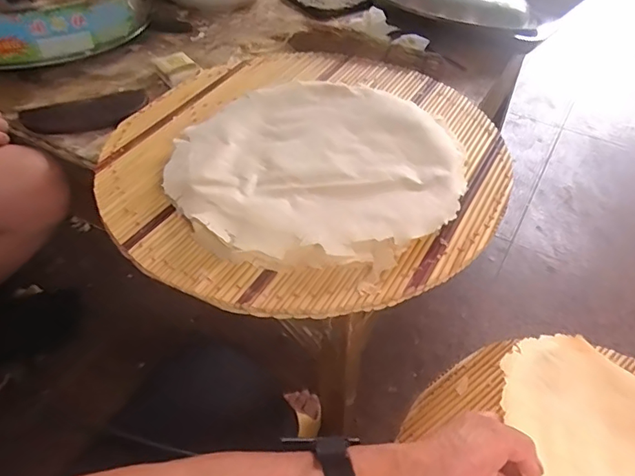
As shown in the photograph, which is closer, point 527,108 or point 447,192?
point 447,192

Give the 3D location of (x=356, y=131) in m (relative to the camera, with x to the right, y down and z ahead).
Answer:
(0.055, -0.147, 0.672)

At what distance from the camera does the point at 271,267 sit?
1.683 feet

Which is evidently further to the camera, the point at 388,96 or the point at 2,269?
the point at 2,269

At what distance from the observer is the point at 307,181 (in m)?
0.598

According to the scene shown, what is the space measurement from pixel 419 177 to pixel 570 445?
1.042ft

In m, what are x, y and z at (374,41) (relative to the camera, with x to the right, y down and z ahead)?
(0.102, -0.348, 0.857)

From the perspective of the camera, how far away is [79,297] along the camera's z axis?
1017 millimetres

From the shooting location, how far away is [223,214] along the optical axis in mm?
547

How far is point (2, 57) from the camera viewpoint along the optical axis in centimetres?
75.8

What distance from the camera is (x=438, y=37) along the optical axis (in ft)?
3.208

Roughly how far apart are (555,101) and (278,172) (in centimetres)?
145.6

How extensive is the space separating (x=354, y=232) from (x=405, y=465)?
0.232 metres

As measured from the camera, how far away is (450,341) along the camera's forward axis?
3.454ft

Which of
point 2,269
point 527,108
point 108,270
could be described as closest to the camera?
point 2,269

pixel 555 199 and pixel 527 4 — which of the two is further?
pixel 555 199

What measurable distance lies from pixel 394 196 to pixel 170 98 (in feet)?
1.510

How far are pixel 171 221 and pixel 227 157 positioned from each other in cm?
11.4

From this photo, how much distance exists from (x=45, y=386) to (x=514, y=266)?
1.042m

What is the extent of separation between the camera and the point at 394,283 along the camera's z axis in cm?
49.2

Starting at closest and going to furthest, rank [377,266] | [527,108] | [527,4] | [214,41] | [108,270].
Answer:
[377,266], [527,4], [214,41], [108,270], [527,108]

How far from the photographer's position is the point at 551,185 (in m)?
1.395

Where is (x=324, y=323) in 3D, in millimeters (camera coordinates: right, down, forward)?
(11, 112, 653)
